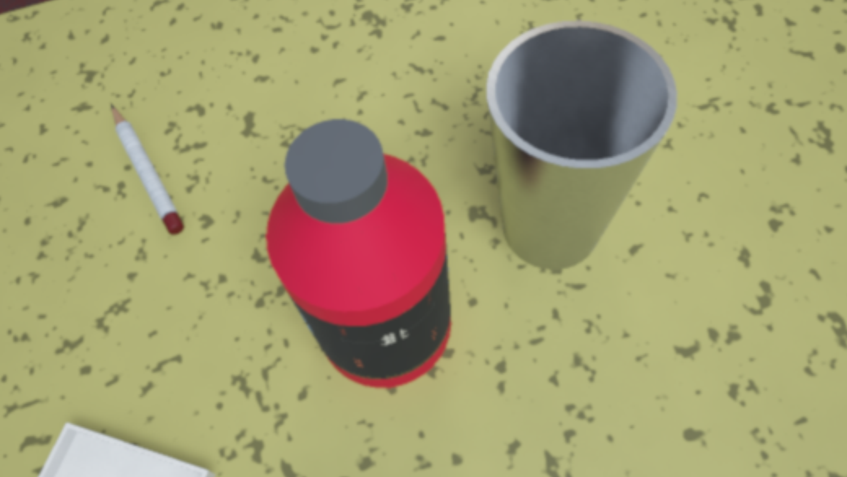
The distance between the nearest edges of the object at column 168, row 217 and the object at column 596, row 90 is 0.16m.
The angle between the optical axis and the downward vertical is 27 degrees.
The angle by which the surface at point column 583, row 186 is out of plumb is 5 degrees.
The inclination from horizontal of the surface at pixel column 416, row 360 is 90 degrees.
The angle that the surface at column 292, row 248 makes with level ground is 56 degrees.
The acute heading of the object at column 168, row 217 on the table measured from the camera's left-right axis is 57 degrees.
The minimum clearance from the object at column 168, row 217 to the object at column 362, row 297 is 0.09m.
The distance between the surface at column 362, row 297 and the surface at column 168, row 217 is 0.17m.
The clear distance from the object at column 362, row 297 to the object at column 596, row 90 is 0.03m.
